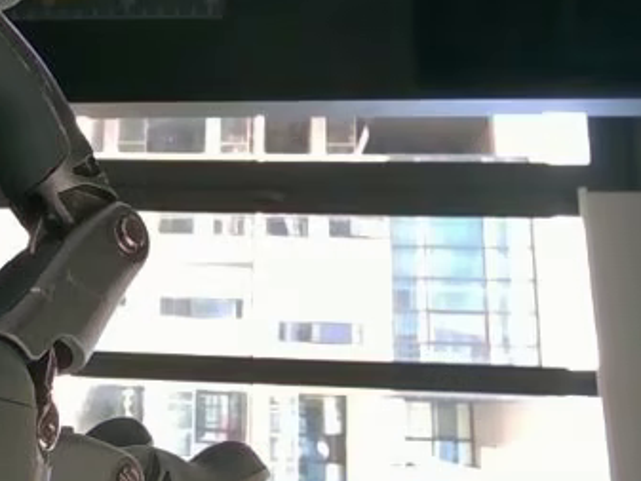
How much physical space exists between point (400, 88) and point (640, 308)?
1536 mm

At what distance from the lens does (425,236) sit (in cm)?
224.0

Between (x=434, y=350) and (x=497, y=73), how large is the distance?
5.907ft

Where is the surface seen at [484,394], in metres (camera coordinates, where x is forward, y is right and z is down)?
(2.123, 0.375, 0.369)

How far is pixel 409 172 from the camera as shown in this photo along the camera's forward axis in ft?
7.230

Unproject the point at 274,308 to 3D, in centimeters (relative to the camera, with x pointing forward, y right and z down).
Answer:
(223.4, -13.0, 18.3)

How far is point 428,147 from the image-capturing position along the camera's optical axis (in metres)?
2.220

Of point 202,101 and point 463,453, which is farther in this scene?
point 463,453

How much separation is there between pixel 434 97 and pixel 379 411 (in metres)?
1.803

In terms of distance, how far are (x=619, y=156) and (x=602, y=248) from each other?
0.307 meters

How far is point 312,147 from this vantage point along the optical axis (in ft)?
7.384

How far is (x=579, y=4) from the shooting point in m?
0.432

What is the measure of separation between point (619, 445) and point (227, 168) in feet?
3.674

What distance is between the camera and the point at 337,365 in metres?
2.182

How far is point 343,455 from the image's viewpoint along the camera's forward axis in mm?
2140

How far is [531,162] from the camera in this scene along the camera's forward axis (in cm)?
215.9

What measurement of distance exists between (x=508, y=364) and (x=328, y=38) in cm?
182.5

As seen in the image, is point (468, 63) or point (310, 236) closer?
point (468, 63)

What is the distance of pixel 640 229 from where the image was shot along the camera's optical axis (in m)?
1.869

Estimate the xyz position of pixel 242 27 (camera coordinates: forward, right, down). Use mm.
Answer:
(429, -41, -112)
